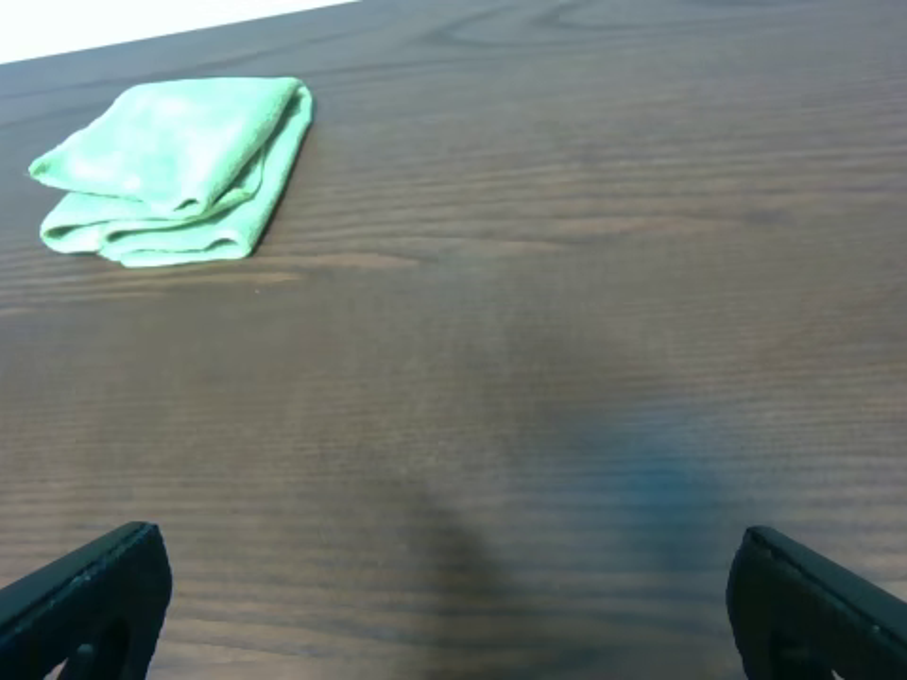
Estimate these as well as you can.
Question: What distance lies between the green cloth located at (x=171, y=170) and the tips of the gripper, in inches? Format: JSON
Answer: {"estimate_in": 13.0}

